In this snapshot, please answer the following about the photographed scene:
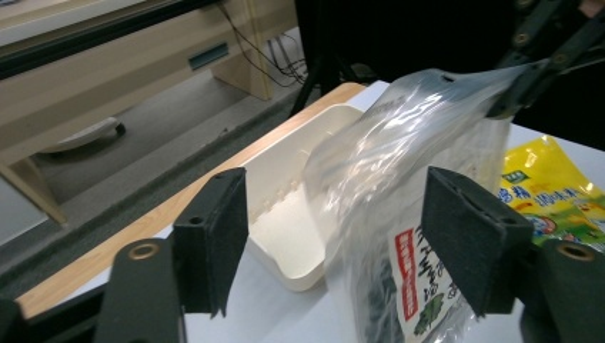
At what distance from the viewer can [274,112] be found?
5.551 feet

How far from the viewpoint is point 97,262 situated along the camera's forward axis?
1.399 ft

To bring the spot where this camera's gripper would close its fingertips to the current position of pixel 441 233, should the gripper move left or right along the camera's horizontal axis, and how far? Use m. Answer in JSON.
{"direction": "right", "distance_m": 0.032}

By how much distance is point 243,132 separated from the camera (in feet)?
5.231

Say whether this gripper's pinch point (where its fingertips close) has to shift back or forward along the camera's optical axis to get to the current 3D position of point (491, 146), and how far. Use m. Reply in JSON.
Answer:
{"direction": "forward", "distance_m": 0.093}

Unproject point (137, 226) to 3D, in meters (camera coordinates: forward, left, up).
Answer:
(0.467, 0.250, -0.083)

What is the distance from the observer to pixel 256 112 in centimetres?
171.1

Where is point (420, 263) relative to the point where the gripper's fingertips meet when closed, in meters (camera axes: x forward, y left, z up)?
(0.081, -0.064, -0.051)

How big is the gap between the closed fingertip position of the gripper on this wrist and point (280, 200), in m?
0.330

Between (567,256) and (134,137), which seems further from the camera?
(134,137)

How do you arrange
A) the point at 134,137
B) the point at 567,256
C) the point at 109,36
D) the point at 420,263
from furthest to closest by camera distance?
the point at 134,137, the point at 109,36, the point at 420,263, the point at 567,256

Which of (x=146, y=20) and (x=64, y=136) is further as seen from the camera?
(x=64, y=136)

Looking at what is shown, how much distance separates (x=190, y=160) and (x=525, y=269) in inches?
60.06

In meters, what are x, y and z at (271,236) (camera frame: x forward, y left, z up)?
(0.401, 0.040, -0.084)

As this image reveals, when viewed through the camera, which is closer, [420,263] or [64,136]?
[420,263]

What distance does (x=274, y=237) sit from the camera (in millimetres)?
400

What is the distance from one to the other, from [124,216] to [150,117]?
2.387ft

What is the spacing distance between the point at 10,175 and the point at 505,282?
148.1 cm

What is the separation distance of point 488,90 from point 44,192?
5.434ft

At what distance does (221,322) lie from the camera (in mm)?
333

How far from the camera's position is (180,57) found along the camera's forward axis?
4.401ft

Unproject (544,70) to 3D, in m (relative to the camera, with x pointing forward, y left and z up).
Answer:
(0.183, -0.144, 0.060)

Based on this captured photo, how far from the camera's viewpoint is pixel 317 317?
0.325 metres

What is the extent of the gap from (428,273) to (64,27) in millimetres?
1314

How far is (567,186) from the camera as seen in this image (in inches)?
15.61

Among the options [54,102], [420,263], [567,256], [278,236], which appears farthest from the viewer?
[54,102]

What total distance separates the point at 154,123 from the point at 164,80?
481 mm
